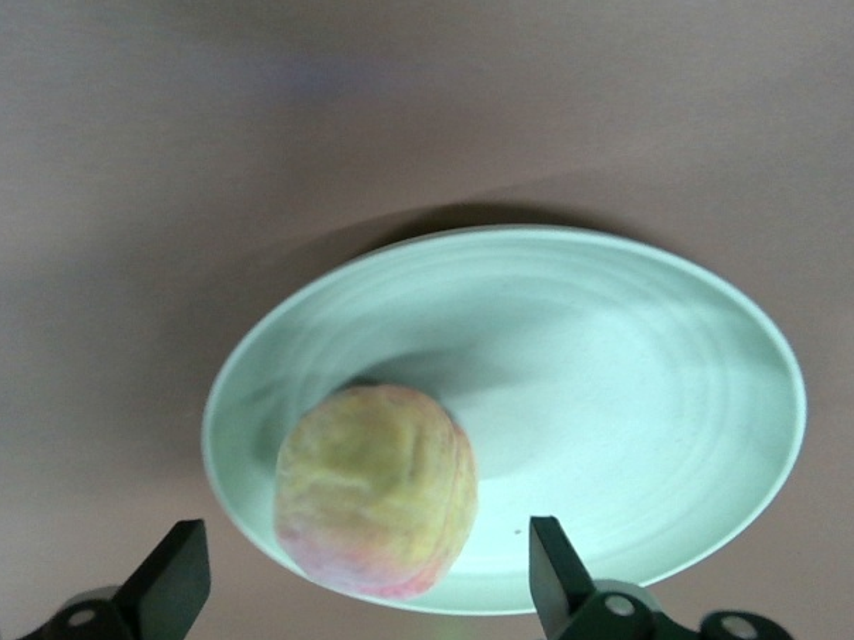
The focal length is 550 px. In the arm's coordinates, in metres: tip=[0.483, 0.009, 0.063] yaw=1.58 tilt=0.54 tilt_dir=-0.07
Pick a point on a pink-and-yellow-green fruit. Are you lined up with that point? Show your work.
Pink-and-yellow-green fruit: pixel (378, 490)
Where the gripper would land: (375, 460)
Gap right in the image ≈ 0.001 m
Gap up in the image ≈ -0.007 m
Image right, in the arm's axes = (cos(yaw), sin(yaw)) = (cos(1.58), sin(1.58)) = (-0.009, 1.000)
Image up, in the arm's axes = (-sin(yaw), cos(yaw)) = (-1.000, -0.009)
Move = gap right × image right + gap up × image up = 0.001 × (-0.009, 1.000) + (-0.007) × (-1.000, -0.009) = (0.007, 0.001) m
New position = tip + move = (0.483, 0.009) + (0.007, 0.001) = (0.490, 0.010) m
Distance to move = √(0.007² + 0.001²) = 0.007 m
Lined up (within 0.02 m)? 0.007 < 0.02, so yes
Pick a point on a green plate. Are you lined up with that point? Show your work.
Green plate: pixel (628, 400)
Where the gripper would land: (375, 460)
Gap right in the image ≈ 0.097 m
Gap up in the image ≈ -0.007 m (measured in the arm's xy plane; from this camera angle, the point appears above the landing spot)
Image right, in the arm's axes = (cos(yaw), sin(yaw)) = (cos(1.58), sin(1.58)) = (-0.009, 1.000)
Image up, in the arm's axes = (-sin(yaw), cos(yaw)) = (-1.000, -0.009)
Move = gap right × image right + gap up × image up = 0.097 × (-0.009, 1.000) + (-0.007) × (-1.000, -0.009) = (0.006, 0.097) m
New position = tip + move = (0.483, 0.009) + (0.006, 0.097) = (0.489, 0.106) m
Distance to move = √(0.006² + 0.097²) = 0.097 m
Lined up (within 0.02 m)? 0.097 ≥ 0.02, so no
